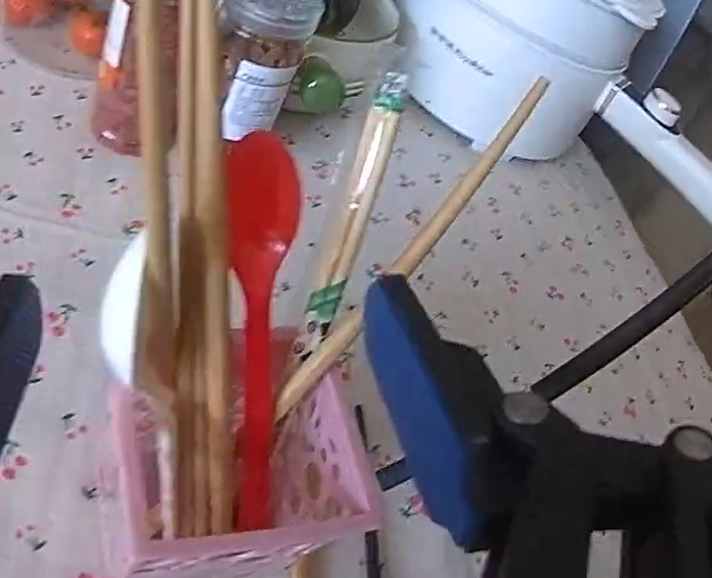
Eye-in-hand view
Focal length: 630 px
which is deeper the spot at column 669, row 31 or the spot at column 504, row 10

The spot at column 669, row 31.

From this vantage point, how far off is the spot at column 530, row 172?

About 545 millimetres.

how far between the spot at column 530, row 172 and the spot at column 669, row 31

About 252 millimetres.

